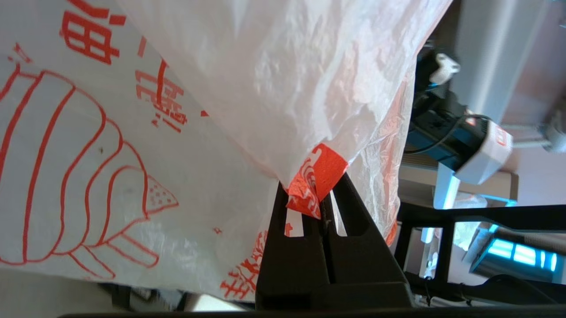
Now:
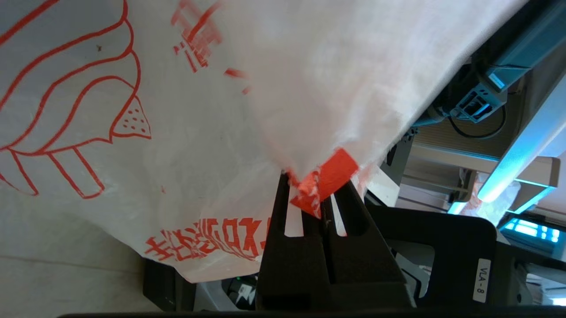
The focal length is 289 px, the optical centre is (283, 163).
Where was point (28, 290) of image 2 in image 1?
out of view
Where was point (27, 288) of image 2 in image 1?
out of view
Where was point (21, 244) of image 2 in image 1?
out of view
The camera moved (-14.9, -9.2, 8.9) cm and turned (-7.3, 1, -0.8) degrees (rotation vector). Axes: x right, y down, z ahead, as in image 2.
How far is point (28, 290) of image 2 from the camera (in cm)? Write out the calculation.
Same point in image 1: out of view, so can't triangulate
Estimated depth ≈ 49.4 cm
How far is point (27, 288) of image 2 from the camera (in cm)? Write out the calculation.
Same point in image 1: out of view, so can't triangulate
Estimated depth ≈ 49.1 cm
